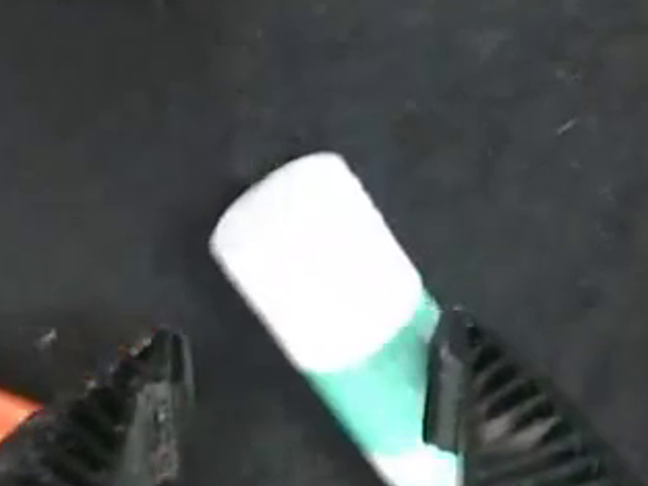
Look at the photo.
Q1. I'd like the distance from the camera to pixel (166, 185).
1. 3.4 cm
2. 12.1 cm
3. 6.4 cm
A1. 2

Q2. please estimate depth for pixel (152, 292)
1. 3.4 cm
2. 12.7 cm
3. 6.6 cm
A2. 2

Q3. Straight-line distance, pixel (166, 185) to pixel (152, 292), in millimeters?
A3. 16 mm

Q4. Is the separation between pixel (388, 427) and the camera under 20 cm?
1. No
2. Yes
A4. 2

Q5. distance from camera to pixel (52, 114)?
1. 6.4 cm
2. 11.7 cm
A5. 2

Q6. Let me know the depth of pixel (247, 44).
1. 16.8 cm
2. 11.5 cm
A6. 2

